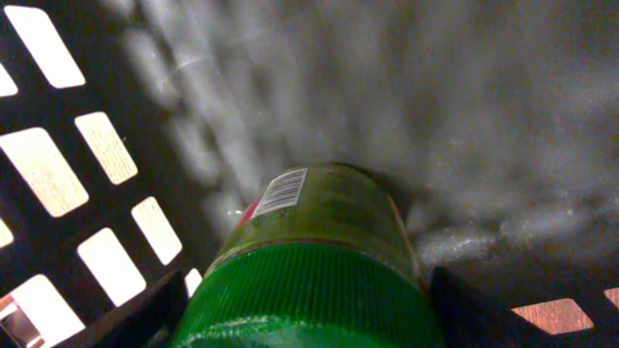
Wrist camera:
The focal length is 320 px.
**what is distance of the spot at column 601, row 58 to the camera**
0.104 m

**Work out how far the spot at column 596, row 307 is from the spot at column 594, row 89.**
0.079 m

**If I'm looking through this camera, how far away is the spot at column 293, row 290?**
0.062 m

**Please estimate how far the spot at column 478, row 107 lies from the spot at column 510, row 32.**
0.026 m

**How far from the camera would you say the spot at column 198, row 87 is?**
0.125 m

**How much distance separates the camera from the spot at column 594, row 89?**
0.108 m

